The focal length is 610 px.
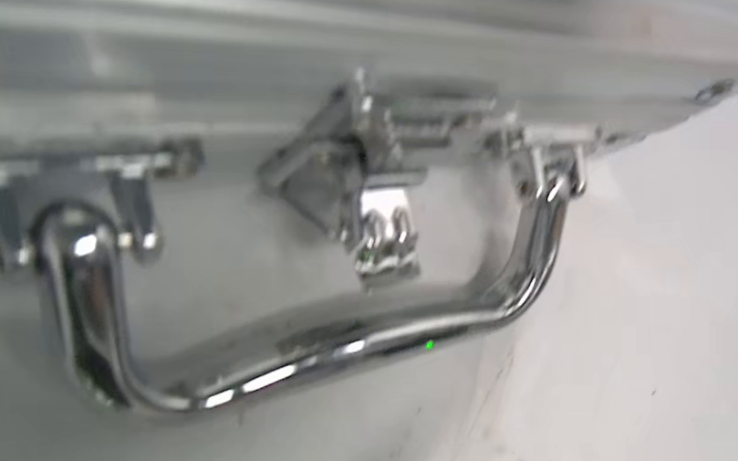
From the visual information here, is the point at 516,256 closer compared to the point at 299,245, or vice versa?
the point at 299,245

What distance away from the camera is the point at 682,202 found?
0.211 metres

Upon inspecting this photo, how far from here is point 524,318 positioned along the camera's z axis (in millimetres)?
161

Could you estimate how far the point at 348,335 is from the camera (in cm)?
13.3

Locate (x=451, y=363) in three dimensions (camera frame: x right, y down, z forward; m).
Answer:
(0.020, 0.030, 0.147)

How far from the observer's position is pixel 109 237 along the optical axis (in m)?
0.098

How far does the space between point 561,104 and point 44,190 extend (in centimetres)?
8.5

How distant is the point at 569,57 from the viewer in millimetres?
104

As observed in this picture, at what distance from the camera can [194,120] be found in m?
0.093

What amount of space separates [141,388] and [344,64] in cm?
6.1

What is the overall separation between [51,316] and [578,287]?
0.128 meters

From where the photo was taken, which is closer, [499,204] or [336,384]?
[336,384]

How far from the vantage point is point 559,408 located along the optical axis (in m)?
0.161

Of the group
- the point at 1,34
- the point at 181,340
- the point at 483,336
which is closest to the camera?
the point at 1,34

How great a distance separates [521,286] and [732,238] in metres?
0.129

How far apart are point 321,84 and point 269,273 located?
0.158 ft

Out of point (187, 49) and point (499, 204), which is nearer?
point (187, 49)

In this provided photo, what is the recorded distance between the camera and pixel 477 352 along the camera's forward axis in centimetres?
15.1

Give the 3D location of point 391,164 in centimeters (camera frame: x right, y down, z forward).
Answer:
(0.5, -1.0, 11.0)

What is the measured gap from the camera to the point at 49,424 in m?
0.108

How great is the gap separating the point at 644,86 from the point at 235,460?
106 millimetres

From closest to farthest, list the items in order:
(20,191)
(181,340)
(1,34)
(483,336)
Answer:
(1,34)
(20,191)
(181,340)
(483,336)

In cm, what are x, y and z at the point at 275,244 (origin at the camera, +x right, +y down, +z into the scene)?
(-1.7, 0.3, 13.2)
